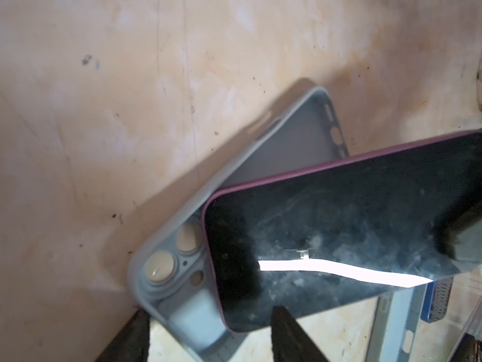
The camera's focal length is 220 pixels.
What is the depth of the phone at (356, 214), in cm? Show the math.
Actual span ≈ 7.0 cm
Opposite edges: (343, 159), (376, 295)
Apparent span = √((376 - 343)² + (295 - 159)²) = 140 px
Distance = focal length × actual span / apparent span = 220 × 7.0 / 140 = 11.0 cm
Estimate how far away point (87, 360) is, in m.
0.088
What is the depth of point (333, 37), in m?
0.147
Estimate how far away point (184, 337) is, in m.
0.109
